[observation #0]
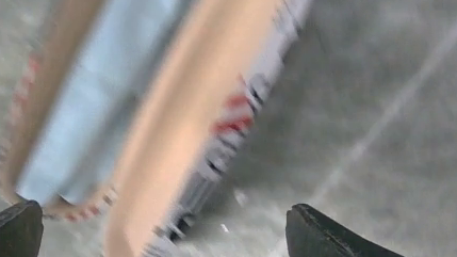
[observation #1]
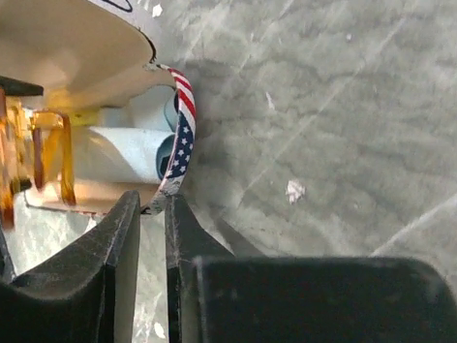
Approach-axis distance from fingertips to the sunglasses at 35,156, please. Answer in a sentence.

The axial distance from the jaws to the sunglasses at 35,156 is 3.8 centimeters.

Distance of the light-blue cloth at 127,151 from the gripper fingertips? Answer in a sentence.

The separation between the fingertips and the light-blue cloth at 127,151 measures 3.6 centimeters.

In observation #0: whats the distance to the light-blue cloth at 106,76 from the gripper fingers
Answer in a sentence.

The light-blue cloth at 106,76 is located 8.4 centimeters from the end effector's fingertips.

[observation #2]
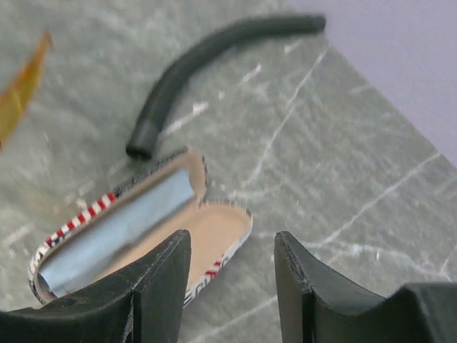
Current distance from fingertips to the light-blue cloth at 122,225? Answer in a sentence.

The distance from the fingertips to the light-blue cloth at 122,225 is 14.8 centimeters.

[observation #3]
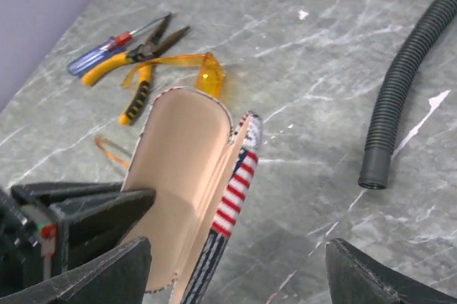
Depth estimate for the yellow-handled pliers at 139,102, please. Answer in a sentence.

The camera sees the yellow-handled pliers at 139,102 at a depth of 44.2 centimeters.

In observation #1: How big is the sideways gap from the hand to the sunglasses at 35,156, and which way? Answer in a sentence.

For the fingers to line up with the sunglasses at 35,156, the hand should shift 5.7 centimeters to the left.

